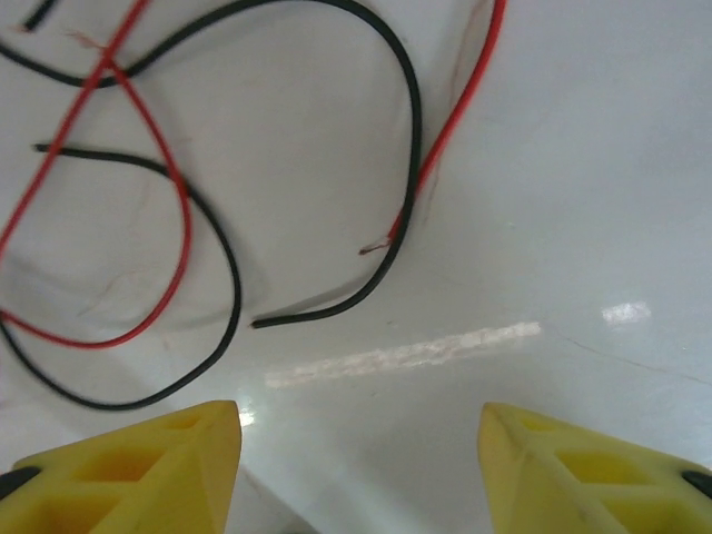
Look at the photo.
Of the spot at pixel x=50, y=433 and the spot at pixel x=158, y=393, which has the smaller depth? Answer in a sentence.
It's the spot at pixel x=158, y=393.
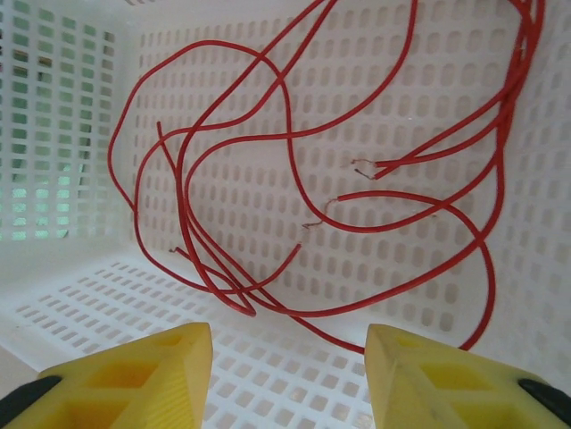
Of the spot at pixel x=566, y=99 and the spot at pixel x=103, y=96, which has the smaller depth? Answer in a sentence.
It's the spot at pixel x=566, y=99.
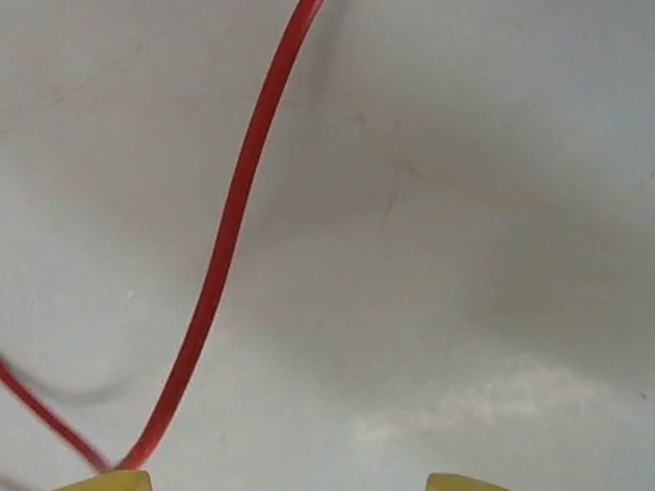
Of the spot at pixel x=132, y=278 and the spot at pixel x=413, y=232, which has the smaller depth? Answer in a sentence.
It's the spot at pixel x=413, y=232.
